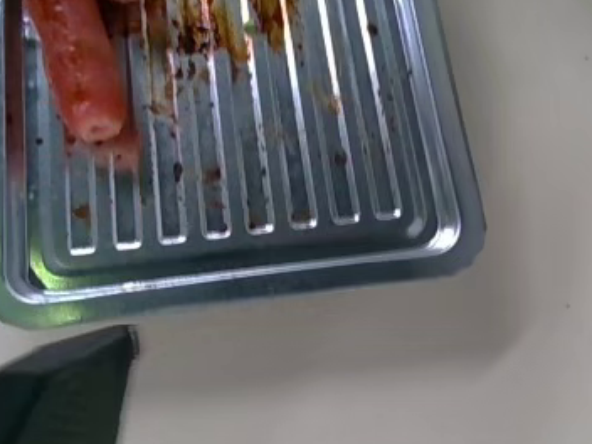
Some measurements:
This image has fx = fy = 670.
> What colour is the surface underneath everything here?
Off-white or pale grey
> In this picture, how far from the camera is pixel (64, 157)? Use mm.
210mm.
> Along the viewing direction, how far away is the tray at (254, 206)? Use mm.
203mm.
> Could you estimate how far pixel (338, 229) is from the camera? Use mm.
197mm.
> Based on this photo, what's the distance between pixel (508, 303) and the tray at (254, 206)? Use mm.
83mm.
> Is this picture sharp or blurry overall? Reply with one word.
Blurry
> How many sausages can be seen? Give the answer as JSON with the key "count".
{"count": 1}
